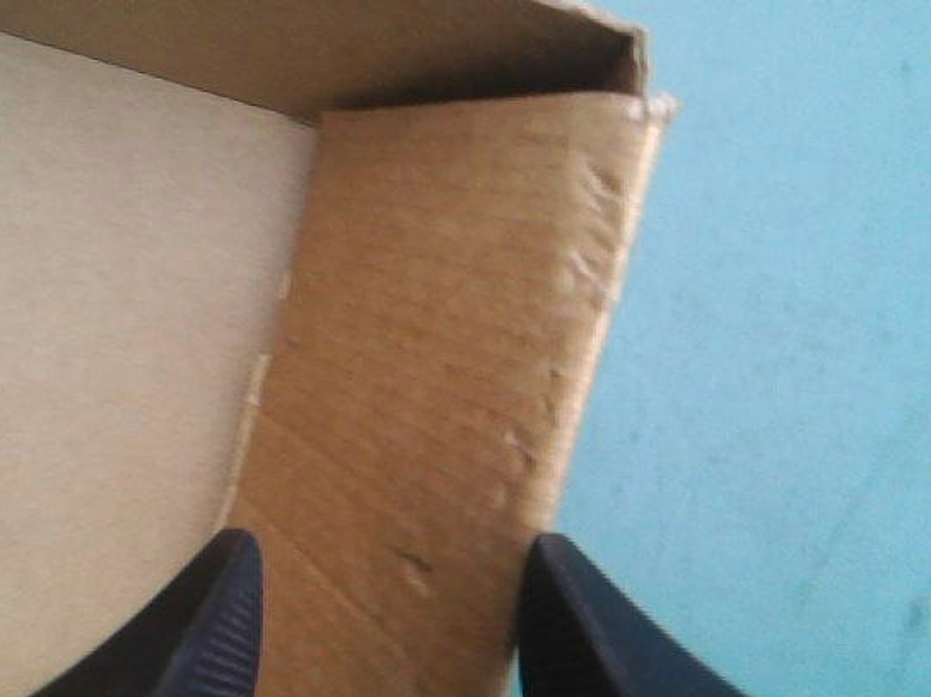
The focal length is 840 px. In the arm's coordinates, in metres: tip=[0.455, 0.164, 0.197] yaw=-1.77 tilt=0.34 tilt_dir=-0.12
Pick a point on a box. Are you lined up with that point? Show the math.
Box: at (294, 303)
Where the gripper would land: (393, 553)
Offset right in the image ≈ -0.025 m
Offset up in the image ≈ 0.046 m
Image right, in the arm's axes = (cos(yaw), sin(yaw)) = (cos(-1.77), sin(-1.77)) = (-0.198, -0.980)
Image up, in the arm's axes = (-sin(yaw), cos(yaw)) = (0.980, -0.198)
Move = offset right × image right + offset up × image up = -0.025 × (-0.198, -0.980) + 0.046 × (0.980, -0.198) = (0.050, 0.015) m
New position = tip + move = (0.455, 0.164) + (0.050, 0.015) = (0.505, 0.179) m
Distance to move = √(0.050² + 0.015²) = 0.052 m
Lined up (within 0.02 m)? 0.052 ≥ 0.02, so no
